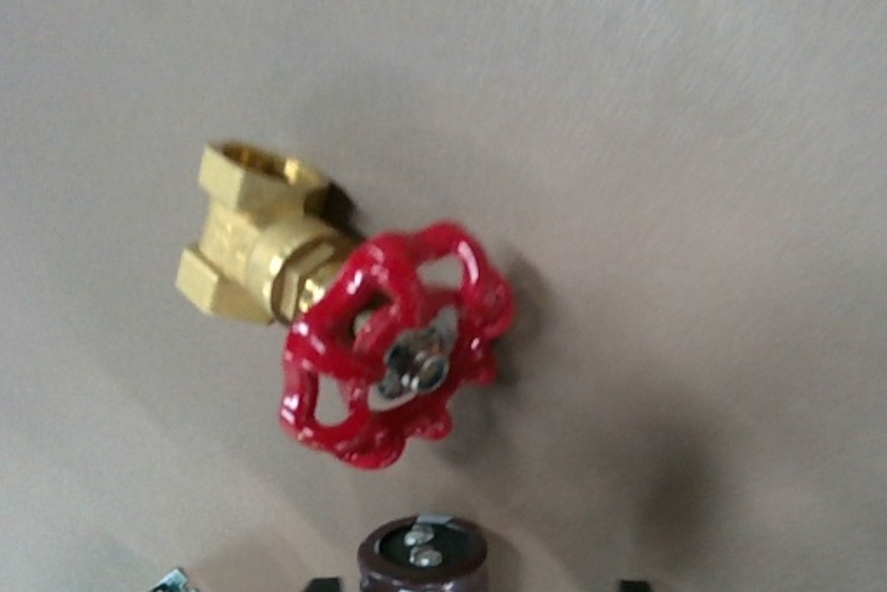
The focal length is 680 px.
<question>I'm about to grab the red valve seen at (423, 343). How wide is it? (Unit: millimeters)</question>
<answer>About 46 millimeters</answer>
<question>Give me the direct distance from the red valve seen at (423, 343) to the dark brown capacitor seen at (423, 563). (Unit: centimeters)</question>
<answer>About 5.4 centimeters</answer>
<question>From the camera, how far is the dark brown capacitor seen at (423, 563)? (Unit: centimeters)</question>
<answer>About 14.8 centimeters</answer>
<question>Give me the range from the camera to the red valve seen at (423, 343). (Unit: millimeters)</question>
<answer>About 120 millimeters</answer>
